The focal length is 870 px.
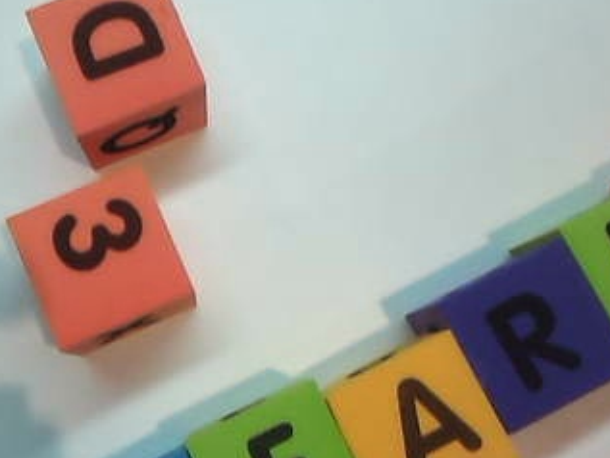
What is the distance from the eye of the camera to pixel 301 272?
353mm

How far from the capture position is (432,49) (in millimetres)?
374

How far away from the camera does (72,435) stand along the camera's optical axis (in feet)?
1.090

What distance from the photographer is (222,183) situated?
355mm

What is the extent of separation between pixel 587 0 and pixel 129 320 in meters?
0.236

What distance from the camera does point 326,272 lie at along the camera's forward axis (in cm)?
35.4

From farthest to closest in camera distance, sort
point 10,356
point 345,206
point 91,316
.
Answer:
point 345,206, point 10,356, point 91,316

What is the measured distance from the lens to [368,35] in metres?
0.372

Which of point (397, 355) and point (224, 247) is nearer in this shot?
point (397, 355)

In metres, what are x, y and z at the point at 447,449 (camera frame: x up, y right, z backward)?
(-0.073, 0.047, -0.295)

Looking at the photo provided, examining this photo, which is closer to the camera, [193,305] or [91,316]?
[91,316]

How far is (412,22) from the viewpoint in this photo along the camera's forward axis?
37.5cm

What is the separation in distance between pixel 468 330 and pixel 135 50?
0.152m

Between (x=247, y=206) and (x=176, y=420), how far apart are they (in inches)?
3.55

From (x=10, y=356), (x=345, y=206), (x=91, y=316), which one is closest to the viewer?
(x=91, y=316)

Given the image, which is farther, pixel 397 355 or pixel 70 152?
pixel 70 152

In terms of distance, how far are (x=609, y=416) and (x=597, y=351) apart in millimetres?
63

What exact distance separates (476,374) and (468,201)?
88mm

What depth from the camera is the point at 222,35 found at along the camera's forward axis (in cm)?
36.6

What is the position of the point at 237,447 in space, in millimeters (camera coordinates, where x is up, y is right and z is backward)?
(-73, -22, -289)

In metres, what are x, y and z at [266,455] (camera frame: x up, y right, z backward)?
(-0.075, -0.013, -0.289)

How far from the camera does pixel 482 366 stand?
30.1 cm

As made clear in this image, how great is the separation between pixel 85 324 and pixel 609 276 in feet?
0.591
